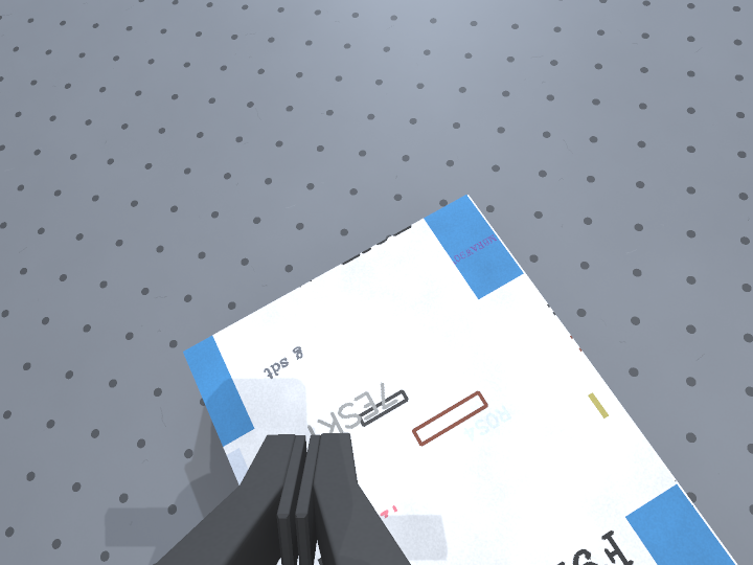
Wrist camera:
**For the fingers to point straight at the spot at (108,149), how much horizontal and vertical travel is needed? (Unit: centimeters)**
Left by 13.3 centimeters, then up by 5.3 centimeters

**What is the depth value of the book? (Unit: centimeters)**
19.7 centimeters

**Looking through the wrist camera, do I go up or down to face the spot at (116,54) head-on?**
Up

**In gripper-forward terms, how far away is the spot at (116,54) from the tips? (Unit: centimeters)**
24.3 centimeters

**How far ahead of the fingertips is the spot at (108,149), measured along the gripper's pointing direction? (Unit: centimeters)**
20.3 centimeters

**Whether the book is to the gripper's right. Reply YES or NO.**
YES

